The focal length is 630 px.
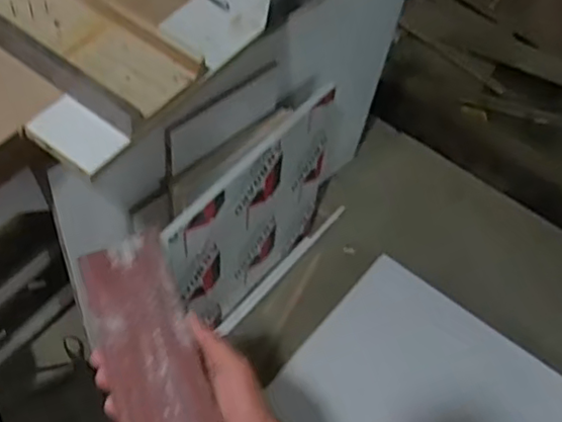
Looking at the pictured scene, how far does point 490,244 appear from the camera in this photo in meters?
1.974

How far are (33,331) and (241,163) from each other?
2.219 feet

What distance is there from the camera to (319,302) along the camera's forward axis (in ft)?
6.359

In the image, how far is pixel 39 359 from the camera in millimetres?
1484

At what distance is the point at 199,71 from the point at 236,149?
49.5 cm

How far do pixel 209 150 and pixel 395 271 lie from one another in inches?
28.64

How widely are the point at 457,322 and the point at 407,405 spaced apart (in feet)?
0.869

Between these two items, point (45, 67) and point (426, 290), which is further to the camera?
point (426, 290)

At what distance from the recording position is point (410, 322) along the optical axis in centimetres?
172.8

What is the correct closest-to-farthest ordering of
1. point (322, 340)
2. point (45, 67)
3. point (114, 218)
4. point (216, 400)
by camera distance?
point (216, 400) < point (45, 67) < point (114, 218) < point (322, 340)

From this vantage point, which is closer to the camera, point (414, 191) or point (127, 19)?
point (127, 19)

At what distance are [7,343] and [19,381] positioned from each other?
0.104m

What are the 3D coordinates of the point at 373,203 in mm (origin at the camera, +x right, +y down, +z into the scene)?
(277, -13, 2083)

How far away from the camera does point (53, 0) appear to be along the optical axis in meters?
0.936

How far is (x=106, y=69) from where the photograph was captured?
0.882 m

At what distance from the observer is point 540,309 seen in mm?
1913

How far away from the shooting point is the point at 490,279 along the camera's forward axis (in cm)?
196.9

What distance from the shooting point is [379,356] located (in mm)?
1681

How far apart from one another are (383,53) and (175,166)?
86.2cm

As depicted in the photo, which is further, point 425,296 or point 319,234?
point 319,234

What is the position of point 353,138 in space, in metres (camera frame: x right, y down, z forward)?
(0.211, -0.218, 2.097)

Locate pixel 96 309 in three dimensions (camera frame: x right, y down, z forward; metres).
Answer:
(-0.165, 0.087, 0.537)

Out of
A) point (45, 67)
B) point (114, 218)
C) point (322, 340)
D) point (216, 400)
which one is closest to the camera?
point (216, 400)
